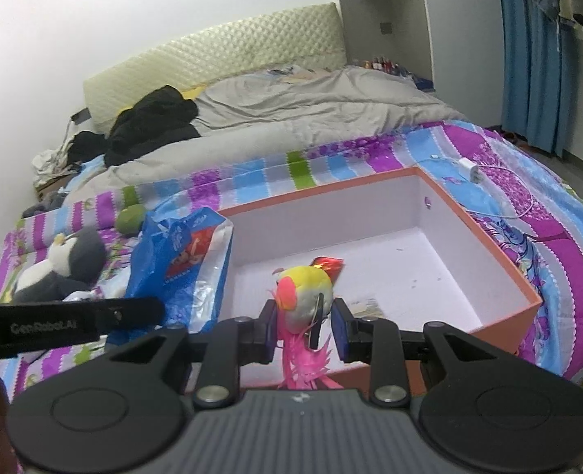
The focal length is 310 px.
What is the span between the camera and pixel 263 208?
467 mm

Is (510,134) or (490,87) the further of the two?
(510,134)

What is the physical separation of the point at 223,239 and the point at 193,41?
1.99 meters

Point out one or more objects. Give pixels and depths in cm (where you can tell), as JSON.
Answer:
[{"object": "yellow-and-pink plush toy", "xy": [304, 294], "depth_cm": 14.6}, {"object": "red wrapper", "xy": [331, 264]}]

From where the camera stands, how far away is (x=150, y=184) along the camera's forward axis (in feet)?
2.54

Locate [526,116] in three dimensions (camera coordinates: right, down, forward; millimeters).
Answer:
(1718, -893, 1608)

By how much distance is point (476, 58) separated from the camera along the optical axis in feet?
4.99

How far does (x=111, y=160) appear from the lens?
1036mm

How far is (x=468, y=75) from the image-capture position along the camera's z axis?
159.6 centimetres

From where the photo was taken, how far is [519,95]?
5.200ft

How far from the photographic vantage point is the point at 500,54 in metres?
1.51

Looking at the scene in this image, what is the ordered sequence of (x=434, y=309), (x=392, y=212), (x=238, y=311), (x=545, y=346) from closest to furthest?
(x=545, y=346) → (x=434, y=309) → (x=238, y=311) → (x=392, y=212)

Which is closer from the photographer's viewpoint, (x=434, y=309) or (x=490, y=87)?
(x=434, y=309)

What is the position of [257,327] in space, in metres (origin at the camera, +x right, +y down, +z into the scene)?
(-0.012, 0.033, 0.108)

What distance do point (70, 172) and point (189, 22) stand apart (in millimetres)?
1242

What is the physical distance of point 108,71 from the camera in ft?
5.19

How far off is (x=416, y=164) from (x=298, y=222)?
37.9cm

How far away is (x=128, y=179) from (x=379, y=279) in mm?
742
